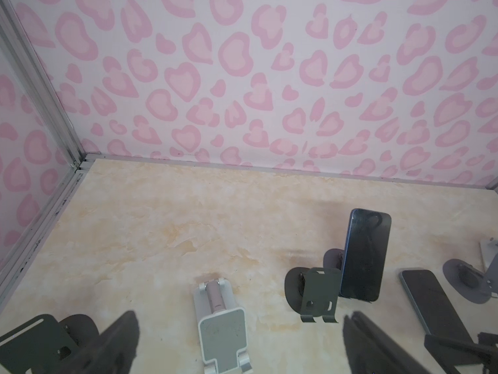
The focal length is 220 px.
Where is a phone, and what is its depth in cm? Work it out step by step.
Pixel: (368, 227)
Endpoints: (344, 251), (385, 258)
Span in the image = √((385 − 344)² + (258 − 251)²) = 42 px
Real span ≈ 7.3 cm
Distance from the camera = focal length × real span / span in the image = 220 × 7.3 / 42 = 38.2 cm
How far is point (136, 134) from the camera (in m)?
0.559
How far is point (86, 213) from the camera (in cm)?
46.3
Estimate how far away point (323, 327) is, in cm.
37.2
